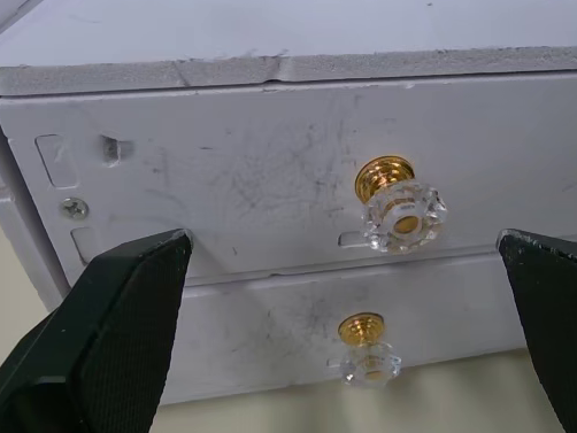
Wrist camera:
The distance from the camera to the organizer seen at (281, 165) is 93 mm.
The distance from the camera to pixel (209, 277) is 108 mm.
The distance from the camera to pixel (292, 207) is 99 mm.
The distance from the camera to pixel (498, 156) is 99 mm.
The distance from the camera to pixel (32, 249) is 101 mm.
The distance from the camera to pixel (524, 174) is 103 mm.
